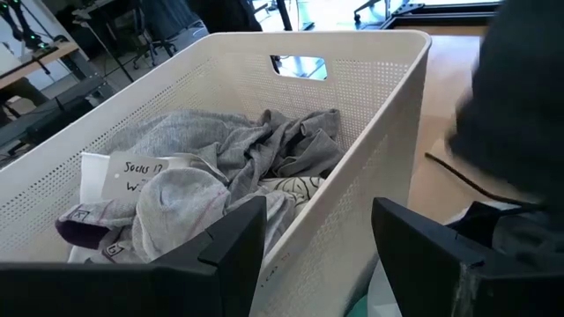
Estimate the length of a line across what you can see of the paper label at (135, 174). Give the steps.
Physical span: about 3.3 cm
Endpoints: (131, 199), (139, 156)
Span in pixels = sqrt((139 - 131)^2 + (199 - 156)^2) = 44 px
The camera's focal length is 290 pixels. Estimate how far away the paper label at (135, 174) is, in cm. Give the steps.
Depth = focal length * physical span / span in pixels = 290 * 3.3 / 44 = 21.8 cm
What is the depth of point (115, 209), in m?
0.198
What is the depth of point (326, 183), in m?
0.139
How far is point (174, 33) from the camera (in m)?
3.989
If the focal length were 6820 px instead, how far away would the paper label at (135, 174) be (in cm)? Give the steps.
Depth = focal length * physical span / span in pixels = 6820 * 3.3 / 44 = 511.5 cm
